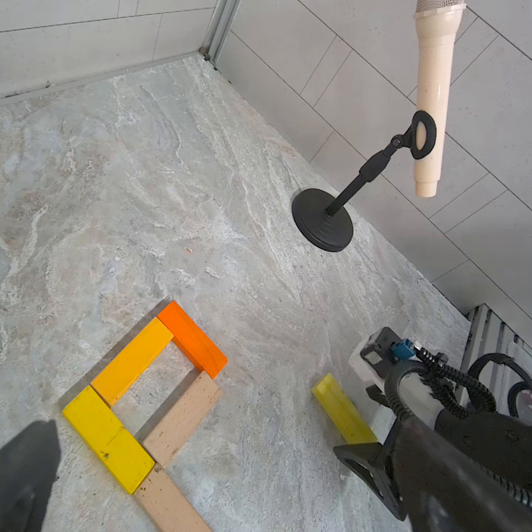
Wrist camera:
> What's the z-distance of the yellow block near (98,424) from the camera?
~0.315 metres
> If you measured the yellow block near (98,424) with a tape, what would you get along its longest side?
~0.088 metres
